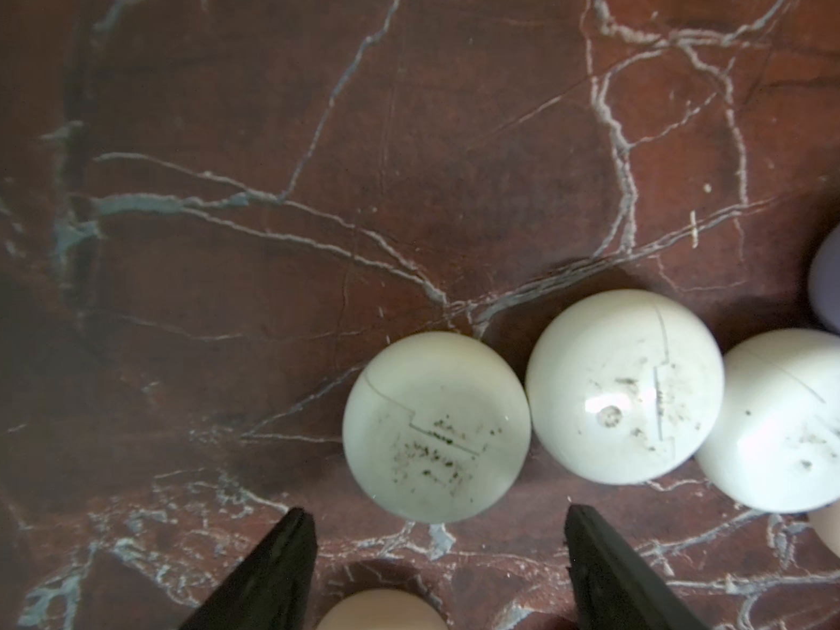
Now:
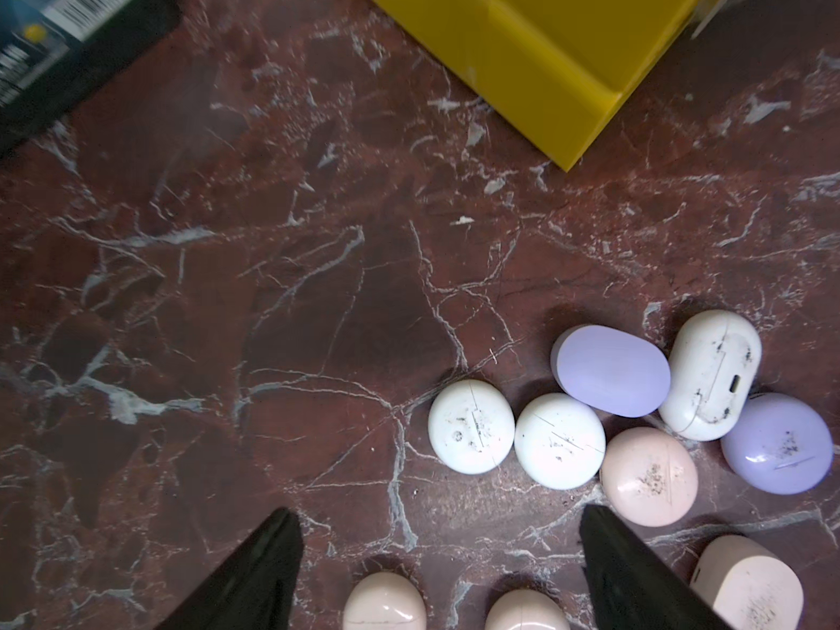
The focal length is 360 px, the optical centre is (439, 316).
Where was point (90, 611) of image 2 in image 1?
out of view
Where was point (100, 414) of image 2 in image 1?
out of view
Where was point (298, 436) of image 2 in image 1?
[225, 333]
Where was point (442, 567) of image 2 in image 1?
[489, 584]
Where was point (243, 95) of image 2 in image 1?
out of view
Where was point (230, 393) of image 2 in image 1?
[42, 203]
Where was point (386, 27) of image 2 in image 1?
out of view
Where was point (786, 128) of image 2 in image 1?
out of view
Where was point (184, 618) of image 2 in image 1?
on the gripper
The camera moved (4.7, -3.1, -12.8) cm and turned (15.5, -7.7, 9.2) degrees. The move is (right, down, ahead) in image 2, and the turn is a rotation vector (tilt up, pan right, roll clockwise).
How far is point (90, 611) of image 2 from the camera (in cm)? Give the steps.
Match in image 1: out of view, so can't triangulate
Depth by eye ≈ 24.1 cm
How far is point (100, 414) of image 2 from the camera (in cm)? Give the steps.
Match in image 1: out of view, so can't triangulate
Depth by eye ≈ 24.0 cm
